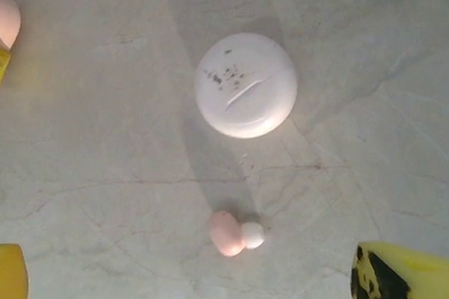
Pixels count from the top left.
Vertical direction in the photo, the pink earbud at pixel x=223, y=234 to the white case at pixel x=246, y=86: up.
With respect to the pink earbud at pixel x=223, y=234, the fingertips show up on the left side of the frame.
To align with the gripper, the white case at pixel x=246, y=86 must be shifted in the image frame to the left.
